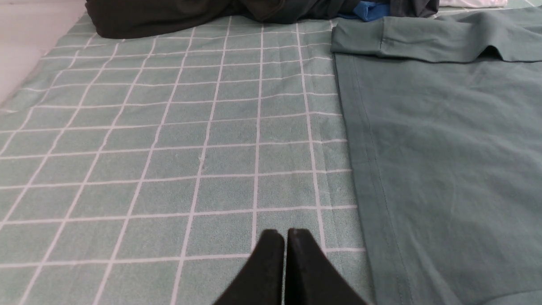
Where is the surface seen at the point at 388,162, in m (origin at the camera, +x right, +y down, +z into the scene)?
(0.098, 0.008, 0.334)

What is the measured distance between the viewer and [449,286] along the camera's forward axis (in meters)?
0.244

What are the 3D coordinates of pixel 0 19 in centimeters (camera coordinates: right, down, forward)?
(-45.0, -22.1, 68.0)

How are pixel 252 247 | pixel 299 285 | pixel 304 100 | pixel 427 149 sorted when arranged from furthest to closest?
1. pixel 304 100
2. pixel 427 149
3. pixel 252 247
4. pixel 299 285

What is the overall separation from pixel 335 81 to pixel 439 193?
0.610ft

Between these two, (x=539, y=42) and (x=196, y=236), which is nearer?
(x=196, y=236)

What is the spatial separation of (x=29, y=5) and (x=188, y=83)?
1.544 ft

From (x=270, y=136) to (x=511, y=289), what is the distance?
0.220 meters

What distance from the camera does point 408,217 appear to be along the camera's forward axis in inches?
11.31

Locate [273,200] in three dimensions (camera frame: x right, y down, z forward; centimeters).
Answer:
(0.2, 3.7, 31.0)

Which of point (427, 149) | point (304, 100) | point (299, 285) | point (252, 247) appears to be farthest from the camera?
point (304, 100)

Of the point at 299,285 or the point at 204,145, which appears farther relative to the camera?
the point at 204,145

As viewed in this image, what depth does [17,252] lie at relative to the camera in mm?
286

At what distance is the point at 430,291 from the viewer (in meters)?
0.242

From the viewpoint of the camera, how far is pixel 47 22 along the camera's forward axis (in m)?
0.655

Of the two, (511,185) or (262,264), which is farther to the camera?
(511,185)

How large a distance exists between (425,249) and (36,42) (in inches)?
23.67

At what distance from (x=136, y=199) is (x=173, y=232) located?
0.162 ft

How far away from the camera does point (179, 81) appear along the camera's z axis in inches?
18.24

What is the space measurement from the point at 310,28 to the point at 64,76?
31.8 cm

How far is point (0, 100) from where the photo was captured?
18.56 inches

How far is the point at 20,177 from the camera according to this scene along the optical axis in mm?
349

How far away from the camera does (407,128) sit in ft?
1.211
